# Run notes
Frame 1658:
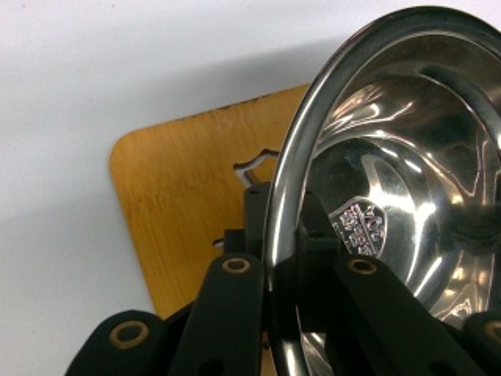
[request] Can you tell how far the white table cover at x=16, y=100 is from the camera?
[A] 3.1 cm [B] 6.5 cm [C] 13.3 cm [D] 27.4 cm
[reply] [C]
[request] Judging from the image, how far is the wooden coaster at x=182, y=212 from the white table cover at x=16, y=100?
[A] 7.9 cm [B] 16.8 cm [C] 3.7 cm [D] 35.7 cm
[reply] [A]
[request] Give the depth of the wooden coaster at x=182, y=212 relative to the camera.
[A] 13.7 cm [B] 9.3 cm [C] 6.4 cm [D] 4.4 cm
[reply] [A]
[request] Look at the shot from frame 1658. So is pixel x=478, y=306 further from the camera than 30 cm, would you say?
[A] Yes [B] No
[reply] [B]
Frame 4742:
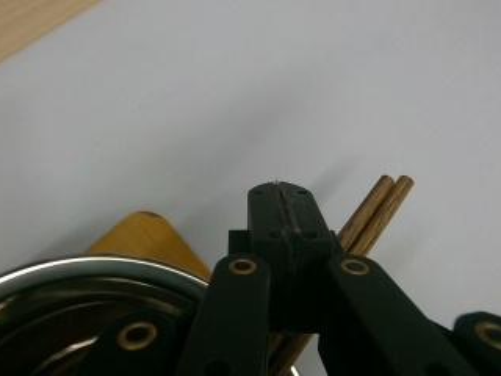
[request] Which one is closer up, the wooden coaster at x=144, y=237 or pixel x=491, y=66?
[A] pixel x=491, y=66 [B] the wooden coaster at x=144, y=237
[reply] [B]
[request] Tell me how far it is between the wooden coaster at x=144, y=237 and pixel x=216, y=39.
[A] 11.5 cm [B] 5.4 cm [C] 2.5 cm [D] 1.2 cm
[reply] [A]
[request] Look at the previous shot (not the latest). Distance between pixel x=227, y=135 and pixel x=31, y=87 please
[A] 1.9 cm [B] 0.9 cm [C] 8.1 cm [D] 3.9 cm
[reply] [C]
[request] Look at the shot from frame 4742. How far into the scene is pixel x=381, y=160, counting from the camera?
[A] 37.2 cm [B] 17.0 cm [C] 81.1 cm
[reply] [B]
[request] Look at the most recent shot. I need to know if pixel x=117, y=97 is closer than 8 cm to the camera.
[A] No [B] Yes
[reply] [A]
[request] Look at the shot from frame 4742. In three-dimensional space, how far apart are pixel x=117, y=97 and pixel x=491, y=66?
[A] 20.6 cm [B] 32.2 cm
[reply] [A]
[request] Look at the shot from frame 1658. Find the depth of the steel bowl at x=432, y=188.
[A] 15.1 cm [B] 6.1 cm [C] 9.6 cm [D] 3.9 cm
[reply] [A]
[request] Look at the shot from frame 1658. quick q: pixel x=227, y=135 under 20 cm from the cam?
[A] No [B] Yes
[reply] [B]
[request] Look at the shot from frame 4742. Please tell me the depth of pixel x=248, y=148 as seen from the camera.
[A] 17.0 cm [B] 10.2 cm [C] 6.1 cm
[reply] [A]
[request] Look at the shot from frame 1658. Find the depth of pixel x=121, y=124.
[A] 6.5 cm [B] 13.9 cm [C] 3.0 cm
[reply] [B]
